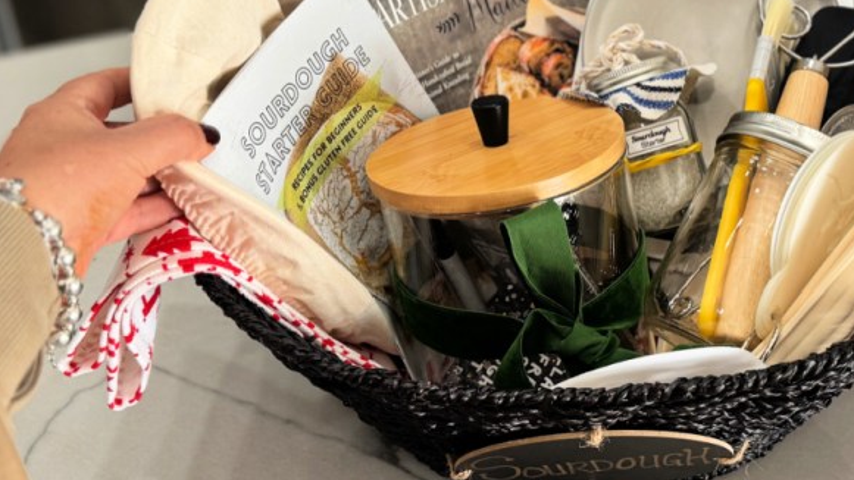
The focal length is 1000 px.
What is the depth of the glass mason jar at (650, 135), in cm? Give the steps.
Opposite edges: (612, 72), (669, 236)
True size across the line of sight ~ 10.3 cm
Size in the image = sqrt((669 - 612)**2 + (236 - 72)**2) = 174 px
Distance = focal length * true size / size in the image = 1000 * 10.3 / 174 = 59.2 cm
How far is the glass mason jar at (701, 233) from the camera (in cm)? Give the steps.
Opposite edges: (783, 117), (664, 341)
True size across the line of sight ~ 13.7 cm
Size in the image = sqrt((783 - 664)**2 + (341 - 117)**2) = 254 px
Distance = focal length * true size / size in the image = 1000 * 13.7 / 254 = 53.9 cm
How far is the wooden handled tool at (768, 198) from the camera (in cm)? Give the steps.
Opposite edges: (812, 68), (723, 341)
True size across the line of sight ~ 15.2 cm
Size in the image = sqrt((812 - 723)**2 + (341 - 68)**2) = 287 px
Distance = focal length * true size / size in the image = 1000 * 15.2 / 287 = 53.0 cm
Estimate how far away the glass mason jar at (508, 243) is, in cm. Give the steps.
Opposite edges: (499, 96), (501, 387)
True size across the line of sight ~ 15.4 cm
Size in the image = sqrt((501 - 499)**2 + (387 - 96)**2) = 291 px
Distance = focal length * true size / size in the image = 1000 * 15.4 / 291 = 52.9 cm
